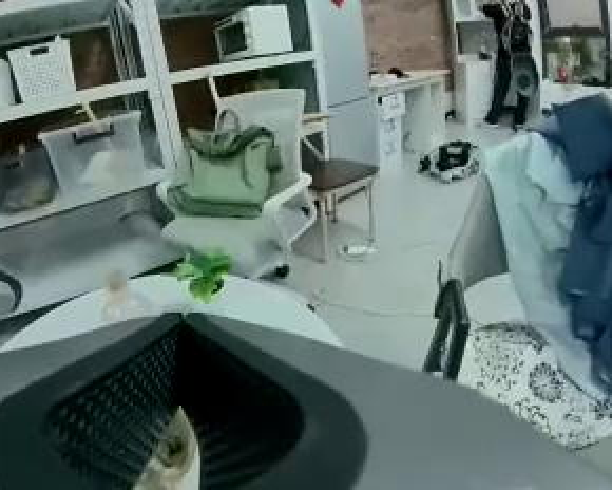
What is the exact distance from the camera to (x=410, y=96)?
2.790 metres

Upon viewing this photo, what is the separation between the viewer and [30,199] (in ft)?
3.093

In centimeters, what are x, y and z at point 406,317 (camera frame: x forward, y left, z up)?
(135.8, -40.0, -29.1)

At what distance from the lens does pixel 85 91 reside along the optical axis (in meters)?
0.930

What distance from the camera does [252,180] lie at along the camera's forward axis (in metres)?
1.182

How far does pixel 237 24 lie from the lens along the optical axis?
140.7 centimetres

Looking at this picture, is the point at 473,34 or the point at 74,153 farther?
the point at 473,34

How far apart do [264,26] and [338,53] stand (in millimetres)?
583

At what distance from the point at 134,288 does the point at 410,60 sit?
12.433 feet

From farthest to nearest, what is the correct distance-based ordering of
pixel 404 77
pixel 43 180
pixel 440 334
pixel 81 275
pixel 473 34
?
pixel 473 34 → pixel 404 77 → pixel 81 275 → pixel 43 180 → pixel 440 334

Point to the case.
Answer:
[165,474]

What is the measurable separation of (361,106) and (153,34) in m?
1.511

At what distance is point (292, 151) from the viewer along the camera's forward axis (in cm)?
117.0

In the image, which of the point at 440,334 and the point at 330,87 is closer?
the point at 440,334

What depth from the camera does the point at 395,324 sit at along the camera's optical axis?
1.331 metres

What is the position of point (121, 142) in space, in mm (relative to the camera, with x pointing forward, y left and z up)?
(1064, 713, 387)

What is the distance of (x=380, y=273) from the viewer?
62.83 inches

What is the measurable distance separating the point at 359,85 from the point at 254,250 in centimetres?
155.7
